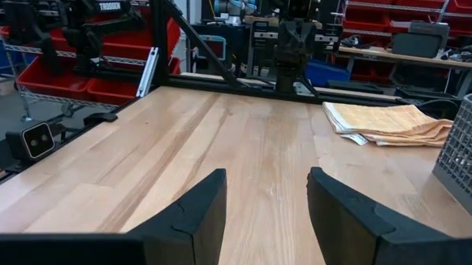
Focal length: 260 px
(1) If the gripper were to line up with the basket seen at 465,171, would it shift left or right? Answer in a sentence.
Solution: With the gripper as reference, the basket seen at 465,171 sits to the right.
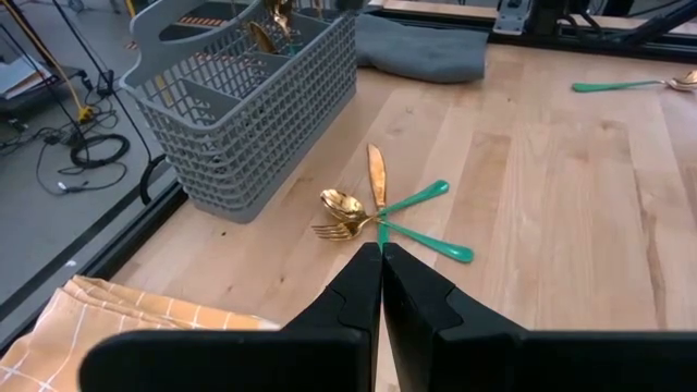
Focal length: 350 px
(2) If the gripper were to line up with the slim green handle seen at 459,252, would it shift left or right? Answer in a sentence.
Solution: With the gripper as reference, the slim green handle seen at 459,252 sits to the right.
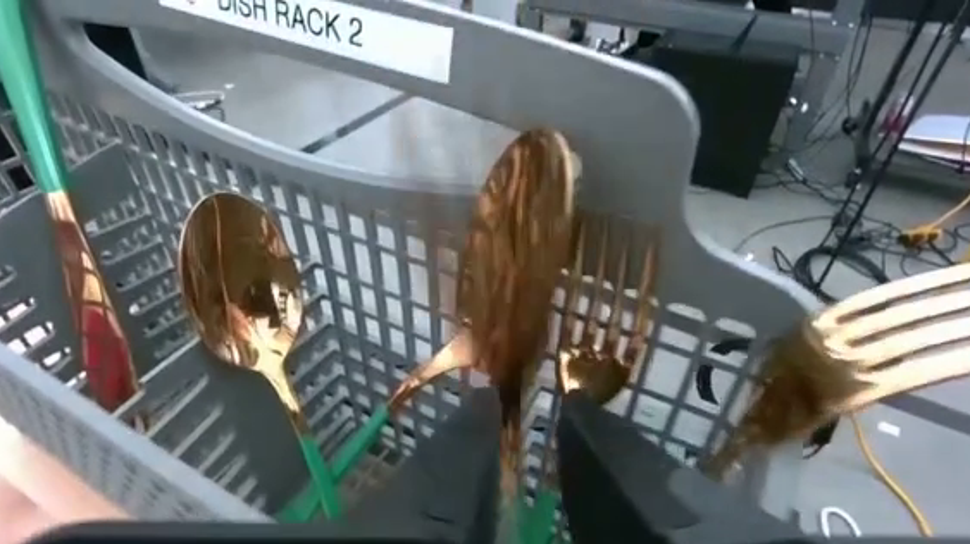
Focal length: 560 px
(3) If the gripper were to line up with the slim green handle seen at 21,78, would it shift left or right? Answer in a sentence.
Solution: With the gripper as reference, the slim green handle seen at 21,78 sits to the left.
